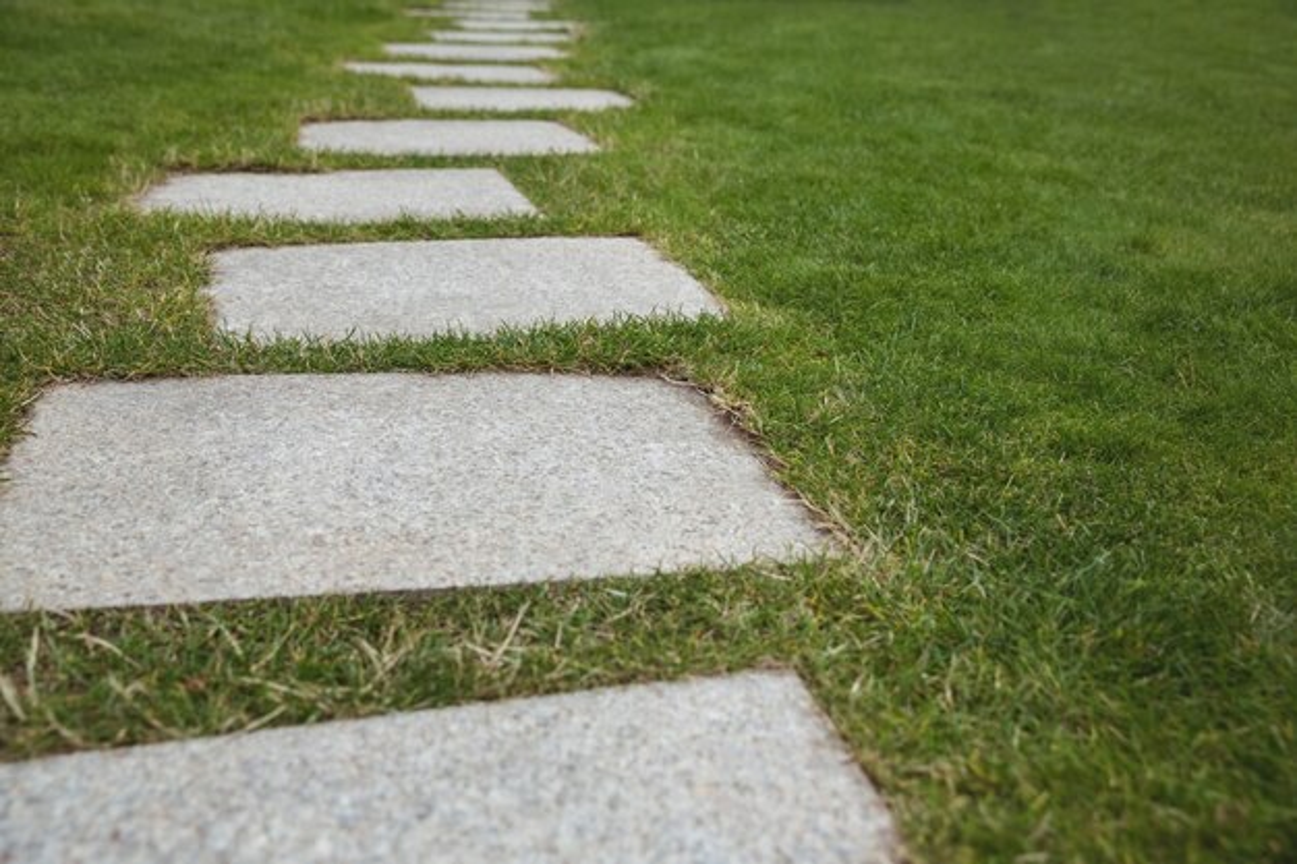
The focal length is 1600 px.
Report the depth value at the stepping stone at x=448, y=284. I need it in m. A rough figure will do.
1.95 m

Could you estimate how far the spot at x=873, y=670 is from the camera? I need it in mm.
1344 mm

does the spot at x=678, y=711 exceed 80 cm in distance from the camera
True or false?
true

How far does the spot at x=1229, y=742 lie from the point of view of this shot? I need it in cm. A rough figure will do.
128 cm

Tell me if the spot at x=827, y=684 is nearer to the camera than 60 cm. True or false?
false

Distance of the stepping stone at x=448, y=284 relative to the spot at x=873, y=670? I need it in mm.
837 mm

